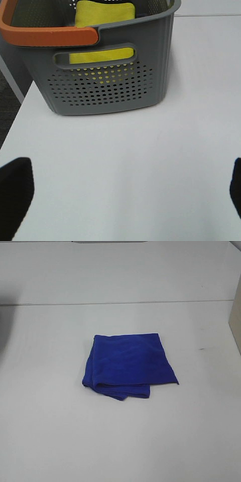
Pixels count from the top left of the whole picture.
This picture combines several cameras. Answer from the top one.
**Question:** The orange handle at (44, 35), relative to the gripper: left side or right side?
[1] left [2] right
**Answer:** 1

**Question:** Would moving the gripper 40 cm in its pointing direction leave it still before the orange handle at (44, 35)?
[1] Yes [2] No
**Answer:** 2

